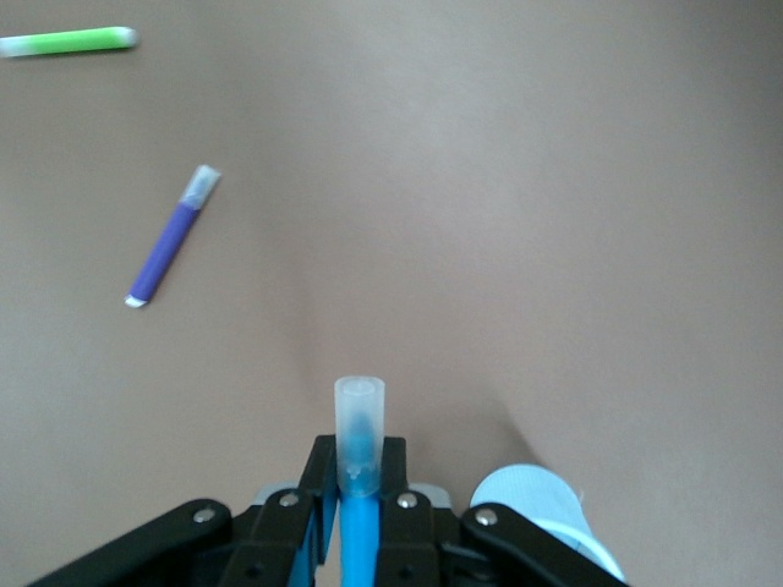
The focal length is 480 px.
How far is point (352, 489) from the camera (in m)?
0.147
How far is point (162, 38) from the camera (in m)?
0.405
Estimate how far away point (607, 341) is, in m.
0.336
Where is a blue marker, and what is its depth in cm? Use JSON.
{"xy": [359, 491], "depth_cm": 14.7}
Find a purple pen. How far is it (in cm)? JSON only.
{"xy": [171, 252], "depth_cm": 39.3}
